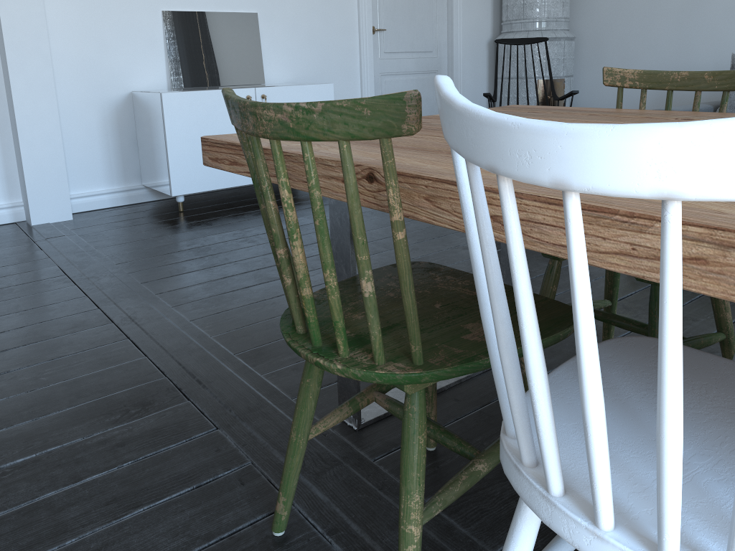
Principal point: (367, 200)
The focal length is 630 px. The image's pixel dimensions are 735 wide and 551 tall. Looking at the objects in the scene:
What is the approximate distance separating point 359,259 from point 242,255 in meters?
2.22

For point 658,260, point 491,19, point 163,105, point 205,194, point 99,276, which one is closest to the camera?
point 658,260

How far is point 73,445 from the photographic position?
1.49 metres

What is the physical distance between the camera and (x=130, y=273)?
2.74 meters

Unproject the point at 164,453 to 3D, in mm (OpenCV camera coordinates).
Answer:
(-465, 581, 1450)

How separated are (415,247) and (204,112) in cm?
166

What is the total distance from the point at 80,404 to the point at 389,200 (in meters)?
1.31

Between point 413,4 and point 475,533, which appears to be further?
point 413,4

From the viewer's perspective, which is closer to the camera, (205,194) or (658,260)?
(658,260)

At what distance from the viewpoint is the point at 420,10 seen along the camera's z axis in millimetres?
5526

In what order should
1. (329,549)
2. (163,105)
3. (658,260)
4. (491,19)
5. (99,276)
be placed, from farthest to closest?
(491,19) > (163,105) > (99,276) > (329,549) > (658,260)

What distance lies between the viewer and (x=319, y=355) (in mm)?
927

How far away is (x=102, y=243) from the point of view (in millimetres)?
3248

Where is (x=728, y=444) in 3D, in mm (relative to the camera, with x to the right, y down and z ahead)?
(391, 264, 684)

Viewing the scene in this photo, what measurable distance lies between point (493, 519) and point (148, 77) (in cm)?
366

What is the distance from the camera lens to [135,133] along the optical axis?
414cm

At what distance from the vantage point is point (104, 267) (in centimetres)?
282

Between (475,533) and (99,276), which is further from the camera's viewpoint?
(99,276)

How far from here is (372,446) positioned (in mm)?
1445

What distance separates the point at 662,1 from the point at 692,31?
0.36m

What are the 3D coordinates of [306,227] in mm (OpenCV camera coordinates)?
(-329, 146, 3432)

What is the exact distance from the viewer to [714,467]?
0.65 m

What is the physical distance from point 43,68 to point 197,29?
41.4 inches
